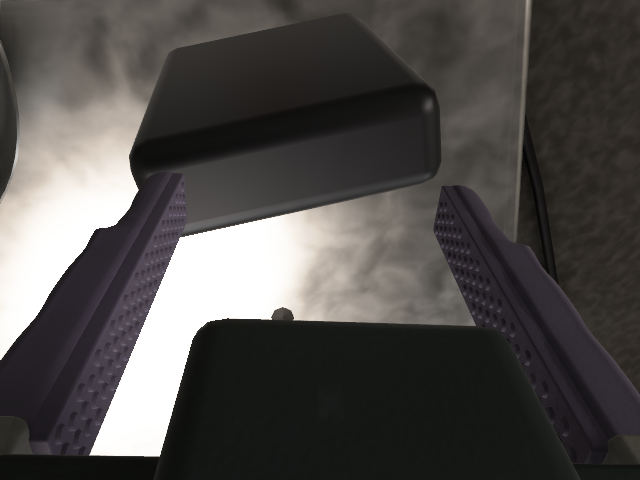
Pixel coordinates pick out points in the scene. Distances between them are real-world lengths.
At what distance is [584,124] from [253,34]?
1488 millimetres

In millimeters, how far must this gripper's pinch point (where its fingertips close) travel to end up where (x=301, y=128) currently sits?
62

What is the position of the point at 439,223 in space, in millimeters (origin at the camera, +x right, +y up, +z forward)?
(38, 5, 167)

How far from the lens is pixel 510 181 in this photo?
572mm

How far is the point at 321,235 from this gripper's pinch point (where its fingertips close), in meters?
0.407

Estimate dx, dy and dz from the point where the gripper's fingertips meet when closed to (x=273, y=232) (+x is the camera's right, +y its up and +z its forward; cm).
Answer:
(-4.8, -0.4, 39.5)

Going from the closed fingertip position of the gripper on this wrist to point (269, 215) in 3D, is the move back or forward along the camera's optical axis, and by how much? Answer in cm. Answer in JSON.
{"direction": "forward", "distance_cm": 7.3}

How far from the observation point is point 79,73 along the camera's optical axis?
44.6cm

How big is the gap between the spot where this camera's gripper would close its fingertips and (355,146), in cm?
6.6

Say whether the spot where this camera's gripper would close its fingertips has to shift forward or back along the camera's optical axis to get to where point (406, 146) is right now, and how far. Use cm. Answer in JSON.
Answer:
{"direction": "forward", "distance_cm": 6.1}

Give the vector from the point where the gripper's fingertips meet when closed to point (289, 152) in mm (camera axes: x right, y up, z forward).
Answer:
(-11, 25, 54)

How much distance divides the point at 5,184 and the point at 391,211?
36.4 centimetres

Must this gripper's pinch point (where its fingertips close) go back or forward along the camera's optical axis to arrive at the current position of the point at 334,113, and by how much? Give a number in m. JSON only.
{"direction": "forward", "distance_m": 0.051}

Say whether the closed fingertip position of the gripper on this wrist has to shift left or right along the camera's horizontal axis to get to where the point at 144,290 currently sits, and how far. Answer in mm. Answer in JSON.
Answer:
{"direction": "left", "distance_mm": 39}

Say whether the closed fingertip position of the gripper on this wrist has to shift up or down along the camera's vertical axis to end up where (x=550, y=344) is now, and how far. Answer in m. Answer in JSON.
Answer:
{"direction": "down", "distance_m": 0.032}

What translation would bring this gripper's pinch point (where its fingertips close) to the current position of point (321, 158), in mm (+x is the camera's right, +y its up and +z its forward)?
(3, 23, 58)

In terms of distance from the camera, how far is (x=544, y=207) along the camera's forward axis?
166.2 centimetres

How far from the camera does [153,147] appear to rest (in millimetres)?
218

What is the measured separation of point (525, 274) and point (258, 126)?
135 millimetres

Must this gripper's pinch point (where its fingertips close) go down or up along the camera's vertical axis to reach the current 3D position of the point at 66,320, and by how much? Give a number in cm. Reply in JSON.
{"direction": "down", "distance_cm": 2.7}
